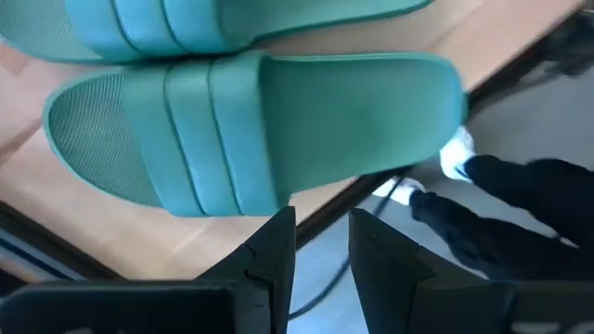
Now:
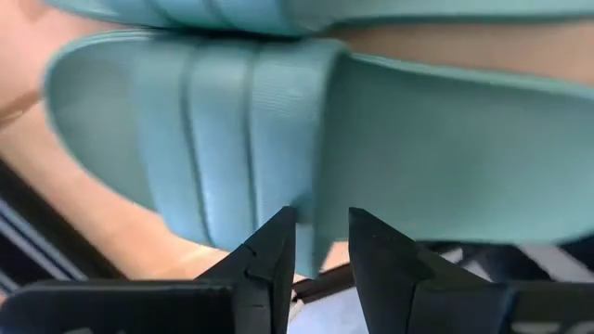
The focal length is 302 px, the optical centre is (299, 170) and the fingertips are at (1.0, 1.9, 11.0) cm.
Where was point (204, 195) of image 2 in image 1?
[192, 176]
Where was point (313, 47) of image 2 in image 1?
[246, 56]
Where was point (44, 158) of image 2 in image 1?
[35, 193]
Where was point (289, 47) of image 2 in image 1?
[231, 59]
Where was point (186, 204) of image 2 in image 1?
[180, 186]
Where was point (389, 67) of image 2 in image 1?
[299, 61]
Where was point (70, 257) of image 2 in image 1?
[69, 265]
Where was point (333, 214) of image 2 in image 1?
[287, 172]
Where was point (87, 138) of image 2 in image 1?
[87, 156]
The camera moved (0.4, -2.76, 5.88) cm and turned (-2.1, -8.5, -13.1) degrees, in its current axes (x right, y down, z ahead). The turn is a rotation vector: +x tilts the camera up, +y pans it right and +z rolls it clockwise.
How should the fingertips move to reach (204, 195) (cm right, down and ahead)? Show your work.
Match in image 1: (192, 176)
Lens distortion: small
With the camera's turn undone = (192, 176) rotated by (2.1, 8.5, 13.1) degrees = (242, 146)
Disparity in y = 146 − 195 = -49 px
Pixels from centre = 146 − 170 = -24 px
Depth = (focal length × move down − pixels from centre × move ahead) / disparity = (302 × (-2.76) − (-24) × 5.88) / (-49) = (-833.52 − (-141.12)) / (-49) = -692.4 / (-49) = 14.1 cm
Right of the camera = (x − centre x) × depth / focal length = (204 − 299) × 14.1 / 302 = -4.4 cm
Down from the camera = (y − centre y) × depth / focal length = (195 − 170) × 14.1 / 302 = 1.2 cm
From the fingertips = (right, down, depth) − fingertips = (-4.4, 1.2, 14.1) − (1.0, 1.9, 11.0) = (-5.4, -0.7, 3.1) cm
Is that point where the fingertips would close? no
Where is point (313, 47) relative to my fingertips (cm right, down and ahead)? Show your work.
Match in image 1: (246, 56)
Lens distortion: small
With the camera's turn undone = (246, 56) rotated by (2.1, 8.5, 13.1) degrees = (319, 40)
Disparity in y = 40 − 47 = -7 px, too small to triangulate
Estimated depth ≈ 11.0 cm
Right of the camera = (x − centre x) × depth / focal length = (313 − 299) × 11.0 / 302 = 0.5 cm
Down from the camera = (y − centre y) × depth / focal length = (47 − 170) × 11.0 / 302 = -4.5 cm
From the fingertips = (right, down, depth) − fingertips = (0.5, -4.5, 11.0) − (1.0, 1.9, 11.0) = (-0.5, -6.4, 0.0) cm
Is that point where the fingertips would close? no
